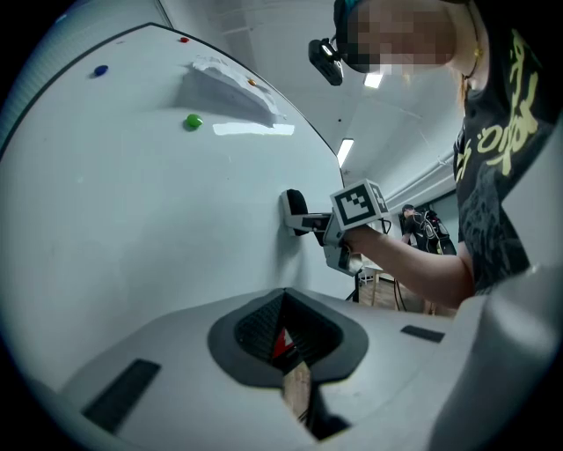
Seen from the camera, the spot at pixel (385,182) lies at a depth of 2915 millimetres.
The z-distance from the camera to the spot at pixel (369,152) is 2794 millimetres.
The photo places the spot at pixel (201,151) at a depth of 188 millimetres.
The distance of the spot at pixel (369,152) from the eraser at (296,212) is about 3729 millimetres.
Measured from the camera, the eraser at (296,212) is 298 millimetres away.
The spot at pixel (301,124) and the spot at pixel (174,294) differ in depth, and the closer of them is the spot at pixel (174,294).
The photo places the spot at pixel (284,204) at a depth of 304 millimetres.
